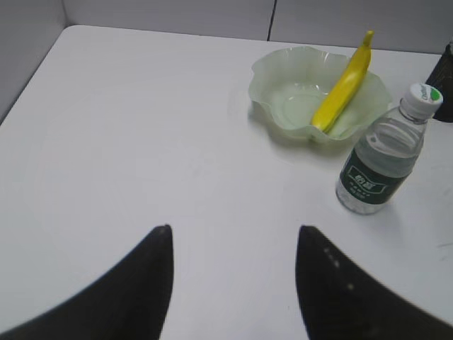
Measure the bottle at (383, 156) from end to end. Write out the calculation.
Real size ≈ 16.7 cm
Edge pixels: (345, 206), (436, 90)
Size in the image = √((436 - 345)² + (206 - 90)²) = 147 px
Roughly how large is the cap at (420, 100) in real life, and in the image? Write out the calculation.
Real size ≈ 3.3 cm
Edge pixels: (410, 115), (432, 86)
Size in the image = √((432 - 410)² + (115 - 86)²) = 36 px
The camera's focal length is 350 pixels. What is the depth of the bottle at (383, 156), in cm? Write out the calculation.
Distance = focal length × real size / size in the image = 350 × 16.7 / 147 = 39.8 cm
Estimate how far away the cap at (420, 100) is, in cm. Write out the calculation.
Distance = focal length × real size / size in the image = 350 × 3.3 / 36 = 32.1 cm
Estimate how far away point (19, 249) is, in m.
0.364
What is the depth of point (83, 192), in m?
0.418
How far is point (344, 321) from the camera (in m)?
0.077
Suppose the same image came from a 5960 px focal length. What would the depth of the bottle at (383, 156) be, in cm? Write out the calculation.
Distance = focal length × real size / size in the image = 5960 × 16.7 / 147 = 677.1 cm
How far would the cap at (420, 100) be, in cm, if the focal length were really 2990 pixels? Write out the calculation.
Distance = focal length × real size / size in the image = 2990 × 3.3 / 36 = 274.1 cm
